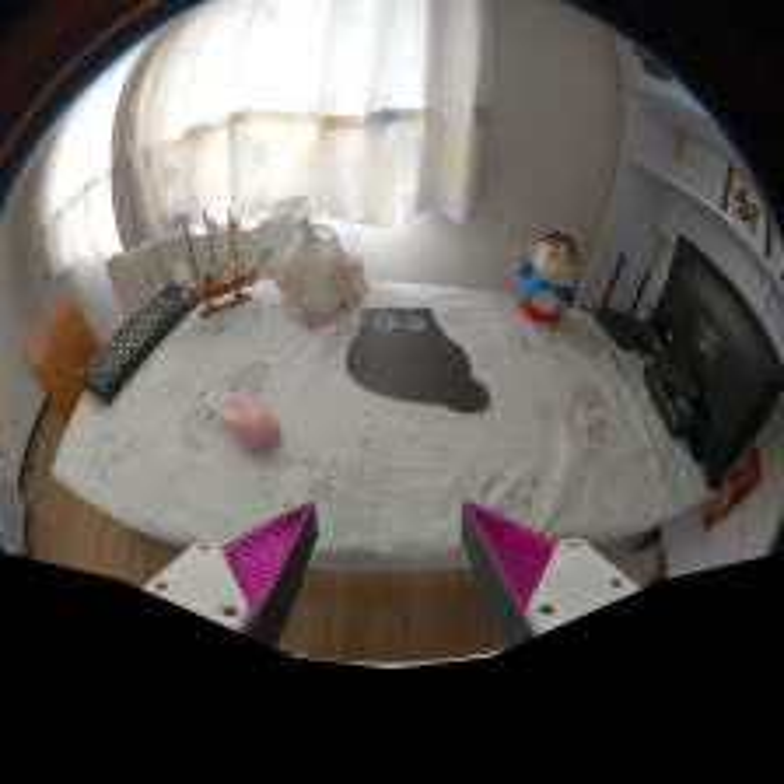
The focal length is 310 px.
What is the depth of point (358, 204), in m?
0.682
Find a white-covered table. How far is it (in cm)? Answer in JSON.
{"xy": [421, 456], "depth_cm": 41.7}
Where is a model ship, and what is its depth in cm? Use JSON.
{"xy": [222, 288], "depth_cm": 55.3}
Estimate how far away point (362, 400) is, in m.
0.470
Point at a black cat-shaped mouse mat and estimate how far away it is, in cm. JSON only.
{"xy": [414, 355], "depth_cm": 54.8}
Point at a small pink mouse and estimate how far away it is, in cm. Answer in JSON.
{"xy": [250, 421], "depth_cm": 38.4}
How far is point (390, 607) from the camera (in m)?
0.920
